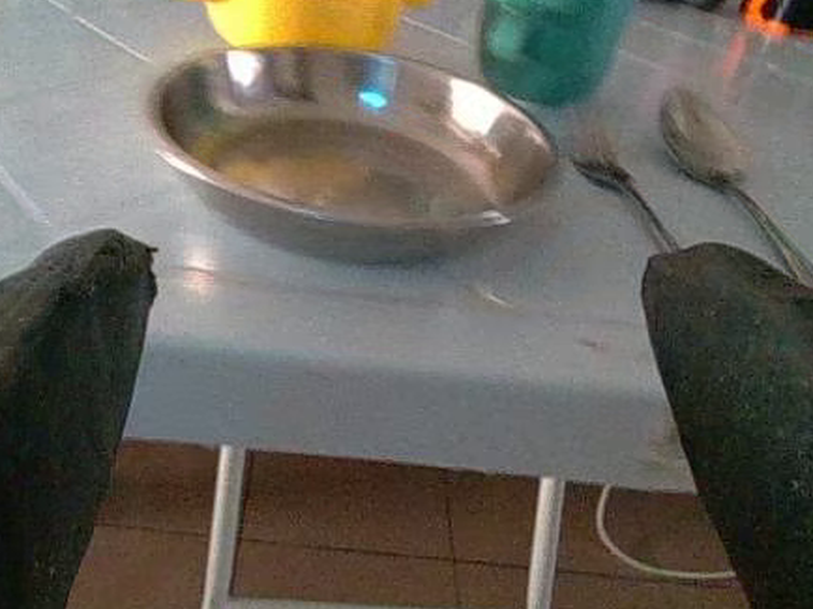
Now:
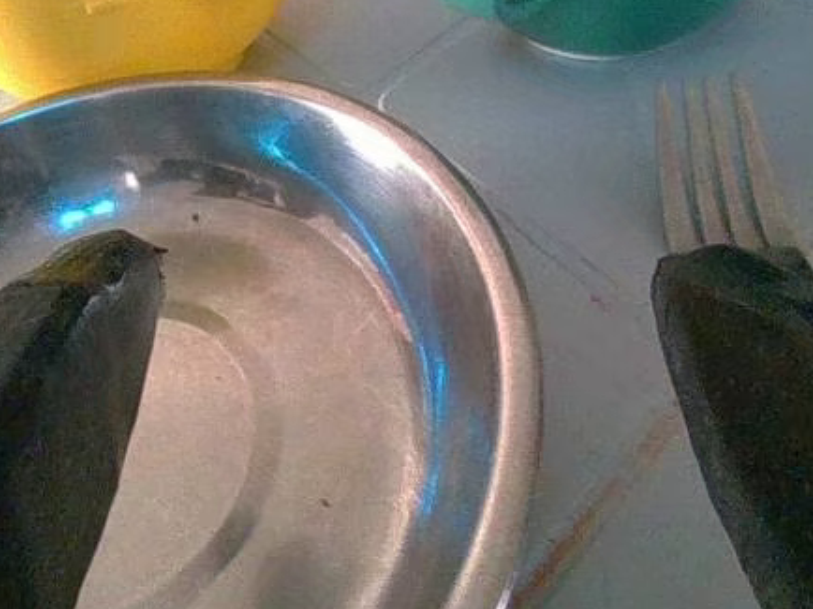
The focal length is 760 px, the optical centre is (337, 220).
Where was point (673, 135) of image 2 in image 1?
[566, 130]
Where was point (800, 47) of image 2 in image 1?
[612, 117]
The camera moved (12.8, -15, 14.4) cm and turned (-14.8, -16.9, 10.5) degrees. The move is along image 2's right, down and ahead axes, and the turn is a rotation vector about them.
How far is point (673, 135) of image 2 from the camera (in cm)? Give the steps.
Same point in image 1: (566, 130)
Lens distortion: small
Corrected for the turn = (566, 130) rotated by (14.8, 16.9, -10.5) degrees = (829, -188)
Shift in y = -188 − 135 = -323 px
Pixels from centre = -188 − 220 = -408 px
Depth = (focal length × move down − pixels from centre × move ahead) ÷ shift = (760 × (-15) − (-408) × 14.4) ÷ (-323) = (-11400 − (-5875.2)) ÷ (-323) = -5524.8 ÷ (-323) = 17.1 cm
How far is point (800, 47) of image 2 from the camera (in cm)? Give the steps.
Same point in image 1: (612, 117)
Lens distortion: small
Corrected for the turn = (612, 117) rotated by (14.8, 16.9, -10.5) degrees = (895, -224)
Shift in y = -224 − 47 = -271 px
Pixels from centre = -224 − 220 = -444 px
Depth = (focal length × move down − pixels from centre × move ahead) ÷ shift = (760 × (-15) − (-444) × 14.4) ÷ (-271) = (-11400 − (-6393.6)) ÷ (-271) = -5006.4 ÷ (-271) = 18.5 cm
